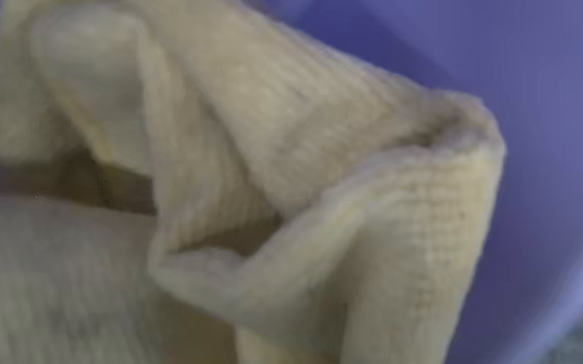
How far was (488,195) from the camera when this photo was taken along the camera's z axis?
62 mm

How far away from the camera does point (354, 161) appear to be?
0.068m

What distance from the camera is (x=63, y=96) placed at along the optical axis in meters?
0.093

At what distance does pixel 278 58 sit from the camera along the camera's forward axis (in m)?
0.070

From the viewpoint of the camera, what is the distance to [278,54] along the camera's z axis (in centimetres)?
7.0

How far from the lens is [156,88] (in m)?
0.079

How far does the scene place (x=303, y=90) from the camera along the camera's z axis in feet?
0.226

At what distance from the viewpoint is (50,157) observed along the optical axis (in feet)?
0.333

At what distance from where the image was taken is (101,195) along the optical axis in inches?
4.14
